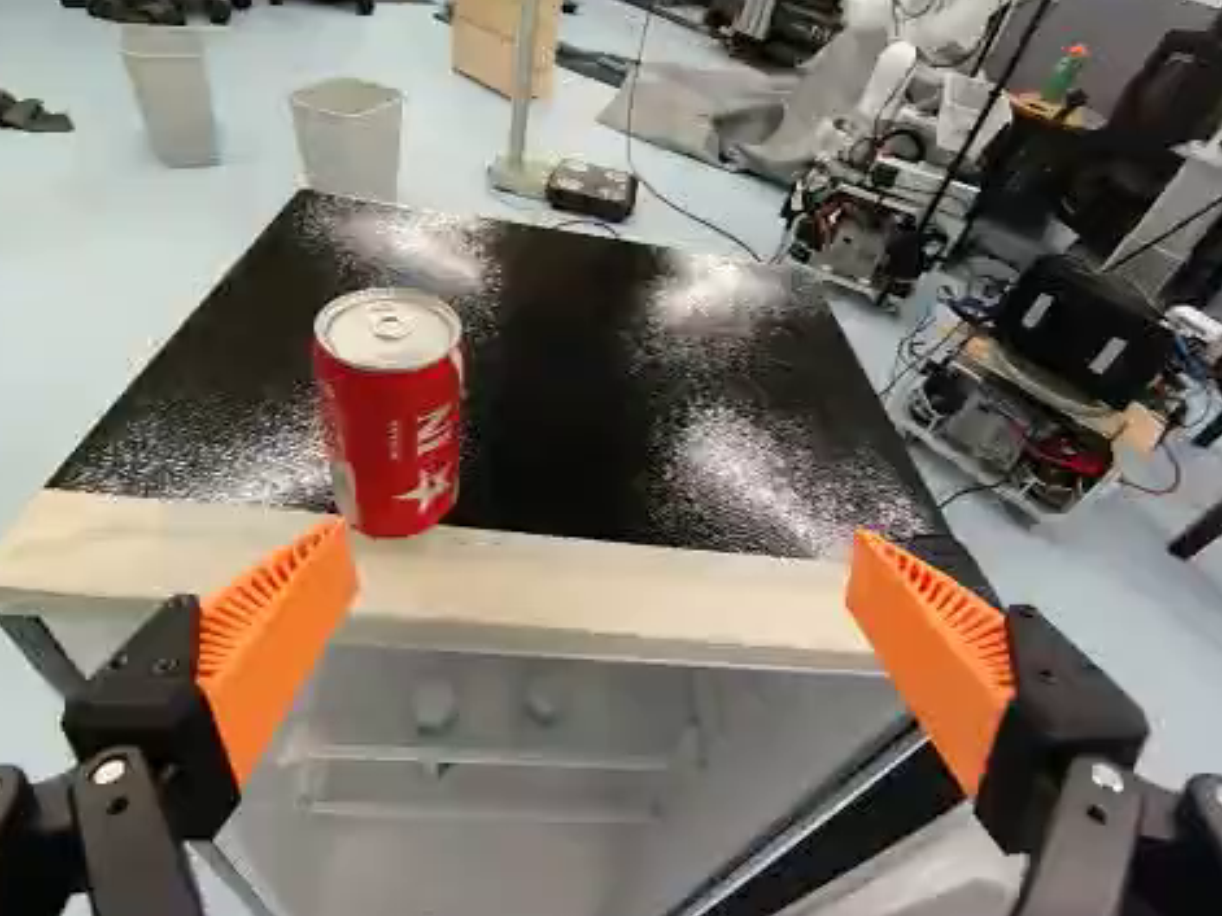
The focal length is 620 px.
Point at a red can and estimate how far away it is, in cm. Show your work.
Pixel: (390, 413)
Endpoints: (322, 415), (462, 408)
Size in the image = √((462 − 322)² + (415 − 408)²) = 140 px
Actual size ≈ 5.8 cm
Distance from the camera = focal length × actual size ÷ size in the image = 620 × 5.8 ÷ 140 = 25.7 cm
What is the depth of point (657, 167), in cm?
300.7
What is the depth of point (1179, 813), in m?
0.10
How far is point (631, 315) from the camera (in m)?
0.49
